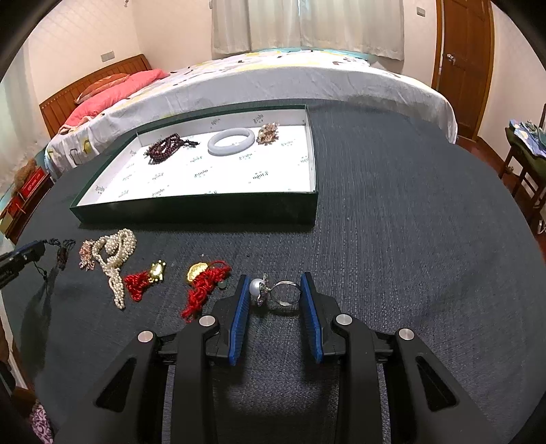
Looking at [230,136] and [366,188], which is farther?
[230,136]

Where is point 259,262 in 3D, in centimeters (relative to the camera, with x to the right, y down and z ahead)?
(-1.2, 2.5, 15.8)

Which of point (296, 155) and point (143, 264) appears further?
point (296, 155)

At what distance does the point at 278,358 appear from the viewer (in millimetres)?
112

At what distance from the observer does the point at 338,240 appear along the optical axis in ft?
0.538

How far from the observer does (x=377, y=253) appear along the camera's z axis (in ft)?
0.499

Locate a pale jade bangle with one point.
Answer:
[231,142]

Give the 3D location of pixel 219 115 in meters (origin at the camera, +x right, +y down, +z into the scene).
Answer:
(-0.092, -0.186, 0.301)

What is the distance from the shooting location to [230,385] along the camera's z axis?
10.1 cm

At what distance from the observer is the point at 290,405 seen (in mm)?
90

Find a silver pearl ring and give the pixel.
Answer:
(273, 290)

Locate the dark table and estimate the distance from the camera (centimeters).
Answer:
(392,222), 17.1 centimeters

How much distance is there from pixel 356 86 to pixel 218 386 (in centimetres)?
58.9

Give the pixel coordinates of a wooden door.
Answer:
(461,61)

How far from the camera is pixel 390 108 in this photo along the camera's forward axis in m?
0.409

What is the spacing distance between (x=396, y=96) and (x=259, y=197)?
0.505 metres

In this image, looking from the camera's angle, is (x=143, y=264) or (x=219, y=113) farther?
(x=219, y=113)

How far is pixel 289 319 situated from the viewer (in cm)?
12.8

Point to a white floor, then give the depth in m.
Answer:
[205,181], 0.229 m

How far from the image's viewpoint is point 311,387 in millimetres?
97

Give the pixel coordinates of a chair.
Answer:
[526,154]

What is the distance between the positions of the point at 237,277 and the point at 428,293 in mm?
149

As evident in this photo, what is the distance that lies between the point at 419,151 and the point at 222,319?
13.78 inches
